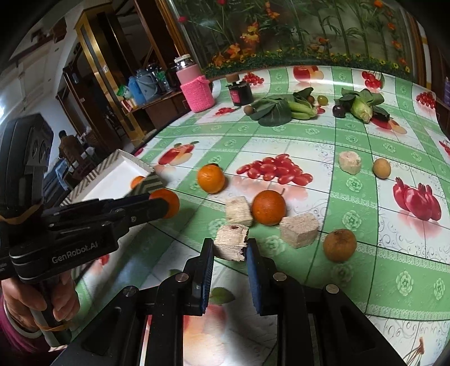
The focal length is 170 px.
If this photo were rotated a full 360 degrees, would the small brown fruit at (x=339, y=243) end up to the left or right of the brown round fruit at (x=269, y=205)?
Right.

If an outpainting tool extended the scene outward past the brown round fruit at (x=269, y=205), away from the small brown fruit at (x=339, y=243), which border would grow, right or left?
Left.

